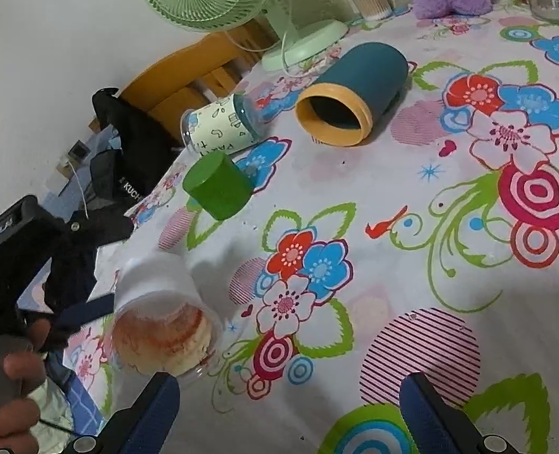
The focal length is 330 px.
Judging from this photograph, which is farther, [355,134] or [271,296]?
[355,134]

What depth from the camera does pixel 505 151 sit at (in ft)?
0.583

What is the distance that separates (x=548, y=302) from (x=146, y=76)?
1045 mm

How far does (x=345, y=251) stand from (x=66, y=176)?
55.31 inches

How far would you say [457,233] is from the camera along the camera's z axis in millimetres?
165

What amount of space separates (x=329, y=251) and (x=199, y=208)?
0.190 meters

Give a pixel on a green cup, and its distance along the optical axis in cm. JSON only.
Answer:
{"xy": [218, 186], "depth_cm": 28.5}

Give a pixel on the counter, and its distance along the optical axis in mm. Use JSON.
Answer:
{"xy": [477, 256], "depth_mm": 149}

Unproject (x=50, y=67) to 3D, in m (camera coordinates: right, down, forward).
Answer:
(-0.923, -0.713, 0.984)

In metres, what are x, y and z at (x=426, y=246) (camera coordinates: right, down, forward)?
(0.082, 0.009, 0.171)

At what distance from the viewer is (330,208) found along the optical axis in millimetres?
233

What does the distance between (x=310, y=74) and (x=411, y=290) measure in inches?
14.26

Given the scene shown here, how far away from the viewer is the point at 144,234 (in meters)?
0.400

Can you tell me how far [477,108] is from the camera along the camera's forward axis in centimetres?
21.6

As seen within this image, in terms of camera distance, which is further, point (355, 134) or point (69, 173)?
point (69, 173)

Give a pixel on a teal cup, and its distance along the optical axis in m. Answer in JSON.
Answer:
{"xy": [352, 95], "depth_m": 0.229}

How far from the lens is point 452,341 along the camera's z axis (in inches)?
5.14

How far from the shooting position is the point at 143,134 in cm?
96.7

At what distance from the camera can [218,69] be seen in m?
0.758

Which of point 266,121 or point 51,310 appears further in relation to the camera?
point 51,310

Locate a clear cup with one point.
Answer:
(164, 315)
